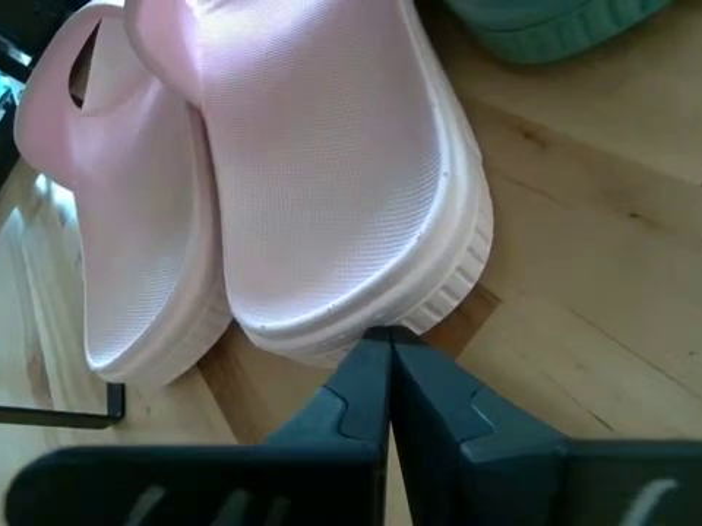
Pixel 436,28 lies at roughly 16.4 centimetres from the camera.
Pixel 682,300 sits 9.7 centimetres from the camera.
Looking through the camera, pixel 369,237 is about 11.7 centimetres away.
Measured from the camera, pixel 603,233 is 11.1 centimetres away.
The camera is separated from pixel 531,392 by 10.9 centimetres.
